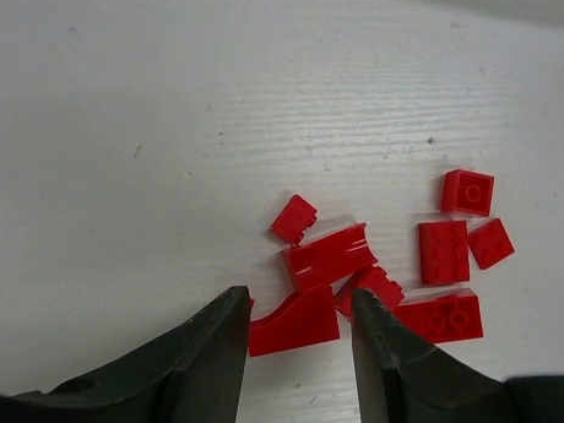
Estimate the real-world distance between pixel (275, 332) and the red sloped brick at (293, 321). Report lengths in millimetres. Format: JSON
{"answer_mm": 7}
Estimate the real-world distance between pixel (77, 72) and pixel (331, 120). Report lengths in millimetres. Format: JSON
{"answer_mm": 89}
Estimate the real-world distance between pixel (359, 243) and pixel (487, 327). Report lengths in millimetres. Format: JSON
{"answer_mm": 67}
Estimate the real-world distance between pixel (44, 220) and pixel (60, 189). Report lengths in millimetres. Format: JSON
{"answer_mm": 11}
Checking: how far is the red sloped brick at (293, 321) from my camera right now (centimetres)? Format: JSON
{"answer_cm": 16.3}
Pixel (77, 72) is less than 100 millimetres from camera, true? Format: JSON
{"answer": false}
